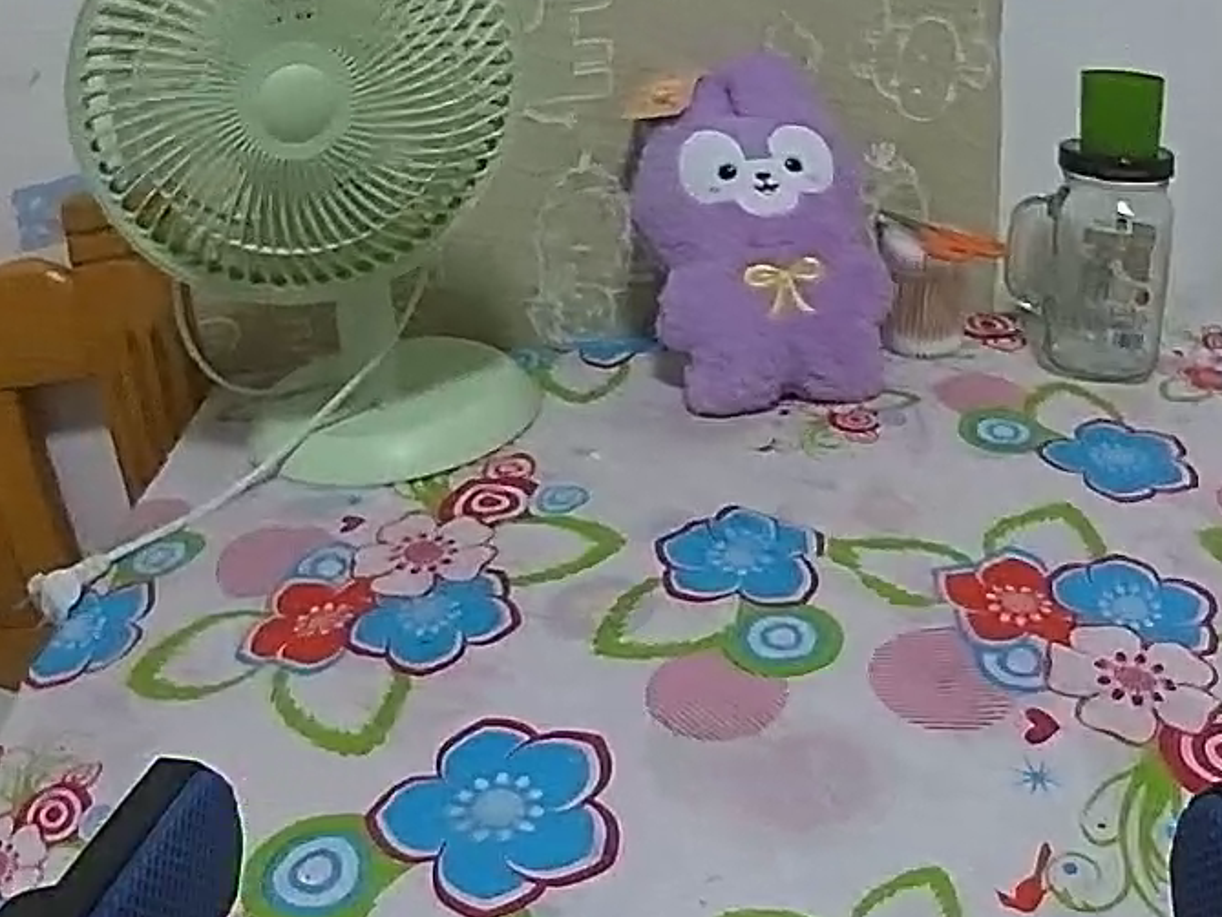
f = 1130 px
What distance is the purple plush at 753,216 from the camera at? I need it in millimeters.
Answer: Around 624 mm.
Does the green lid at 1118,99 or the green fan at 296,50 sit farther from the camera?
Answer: The green lid.
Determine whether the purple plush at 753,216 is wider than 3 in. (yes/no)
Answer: Yes.
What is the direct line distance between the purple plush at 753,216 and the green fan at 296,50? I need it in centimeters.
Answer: Around 27.7 cm.
